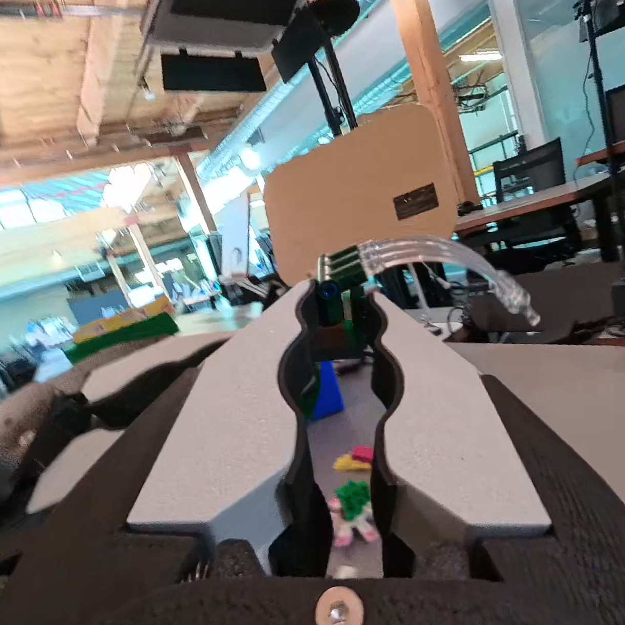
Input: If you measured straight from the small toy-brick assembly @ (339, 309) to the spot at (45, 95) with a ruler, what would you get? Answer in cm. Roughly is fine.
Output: 618 centimetres.
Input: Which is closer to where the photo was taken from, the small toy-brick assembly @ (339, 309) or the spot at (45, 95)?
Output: The small toy-brick assembly @ (339, 309).
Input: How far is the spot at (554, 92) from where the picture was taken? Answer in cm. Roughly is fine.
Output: 346 centimetres.
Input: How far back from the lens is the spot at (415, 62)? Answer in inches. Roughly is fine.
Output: 113 inches.
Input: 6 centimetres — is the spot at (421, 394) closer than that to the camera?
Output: No.
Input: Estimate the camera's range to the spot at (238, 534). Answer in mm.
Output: 65 millimetres.
